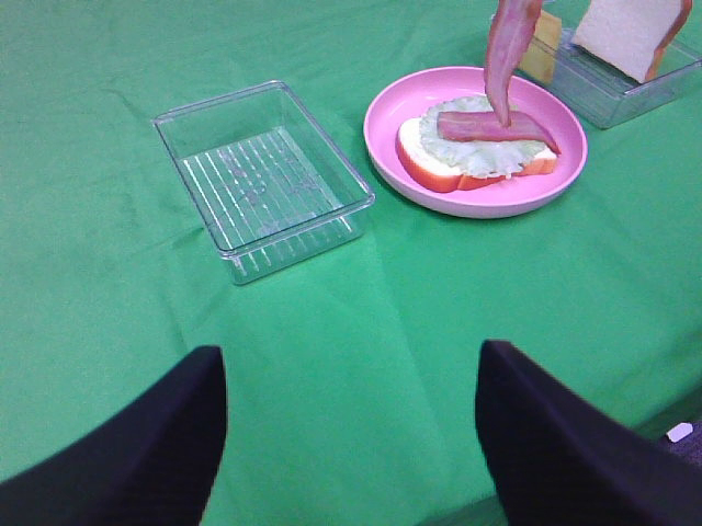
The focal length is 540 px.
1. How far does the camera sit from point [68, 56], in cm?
In this image, the depth of point [68, 56] is roughly 65.9 centimetres.
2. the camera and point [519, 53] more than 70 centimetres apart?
No
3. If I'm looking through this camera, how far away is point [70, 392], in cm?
Seen from the camera, point [70, 392] lies at a depth of 37.9 centimetres.
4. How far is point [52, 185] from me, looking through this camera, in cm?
The z-distance from the camera to point [52, 185] is 51.2 centimetres.
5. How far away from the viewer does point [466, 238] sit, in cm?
Point [466, 238] appears at a camera distance of 47.4 centimetres.
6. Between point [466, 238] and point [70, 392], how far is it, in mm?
The vector from point [70, 392] to point [466, 238] has a length of 329 millimetres.
